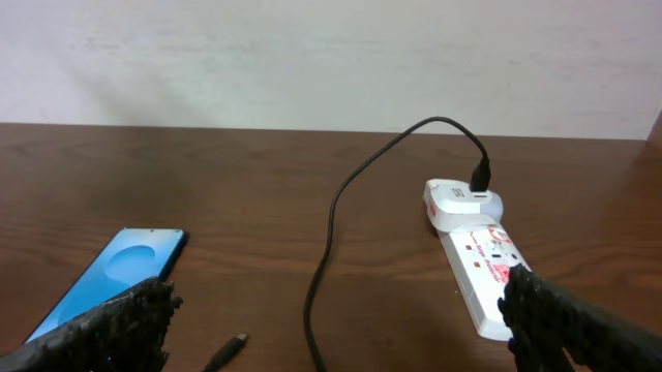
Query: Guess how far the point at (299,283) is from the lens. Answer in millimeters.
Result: 310 millimeters.
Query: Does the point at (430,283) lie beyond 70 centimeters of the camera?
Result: No.
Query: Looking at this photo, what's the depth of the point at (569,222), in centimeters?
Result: 38.7 centimeters.
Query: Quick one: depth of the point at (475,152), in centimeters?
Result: 54.3 centimeters.
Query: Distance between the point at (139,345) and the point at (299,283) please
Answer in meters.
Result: 0.237 meters.
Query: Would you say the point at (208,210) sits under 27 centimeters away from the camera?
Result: No.
